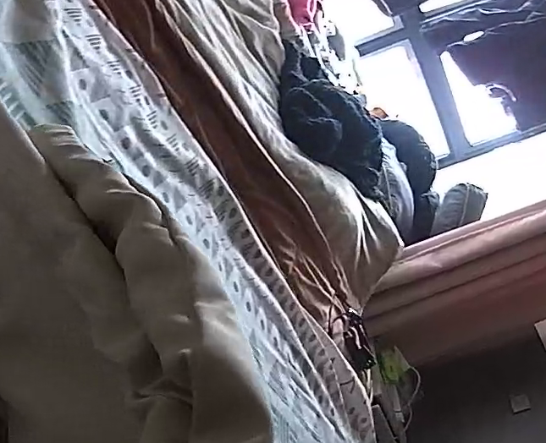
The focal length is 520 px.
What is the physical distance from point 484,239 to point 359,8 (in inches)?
48.02

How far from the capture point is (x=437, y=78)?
8.282ft

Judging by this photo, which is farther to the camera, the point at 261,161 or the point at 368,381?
the point at 368,381

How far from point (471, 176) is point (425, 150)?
0.601 meters

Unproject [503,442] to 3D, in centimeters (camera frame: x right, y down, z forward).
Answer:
(95.4, 82.7, 182.3)

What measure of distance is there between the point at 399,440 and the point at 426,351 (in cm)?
38.6

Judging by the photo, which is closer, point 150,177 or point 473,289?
point 150,177

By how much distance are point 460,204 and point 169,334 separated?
205.0 cm

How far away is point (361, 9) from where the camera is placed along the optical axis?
2.328m

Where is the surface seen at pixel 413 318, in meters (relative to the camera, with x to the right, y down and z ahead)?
(0.541, 0.351, 1.930)

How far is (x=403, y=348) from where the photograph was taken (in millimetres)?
2023

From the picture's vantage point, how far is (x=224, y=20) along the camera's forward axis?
3.654ft

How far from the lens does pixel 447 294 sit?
189.3 centimetres

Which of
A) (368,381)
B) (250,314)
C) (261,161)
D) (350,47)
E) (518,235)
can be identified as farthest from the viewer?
(350,47)

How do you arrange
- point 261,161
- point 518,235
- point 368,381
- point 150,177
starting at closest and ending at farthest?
point 150,177 → point 261,161 → point 368,381 → point 518,235

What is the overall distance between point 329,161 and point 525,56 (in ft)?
3.947

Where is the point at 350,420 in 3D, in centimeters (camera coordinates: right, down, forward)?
(17.8, 42.3, 107.2)

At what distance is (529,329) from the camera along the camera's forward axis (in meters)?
2.205

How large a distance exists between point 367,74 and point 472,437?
1726 millimetres

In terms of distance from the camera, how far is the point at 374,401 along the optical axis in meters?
1.738

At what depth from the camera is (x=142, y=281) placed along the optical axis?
10.8 centimetres

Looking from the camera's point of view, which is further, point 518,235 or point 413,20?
point 413,20

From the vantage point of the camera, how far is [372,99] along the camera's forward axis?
258.6cm
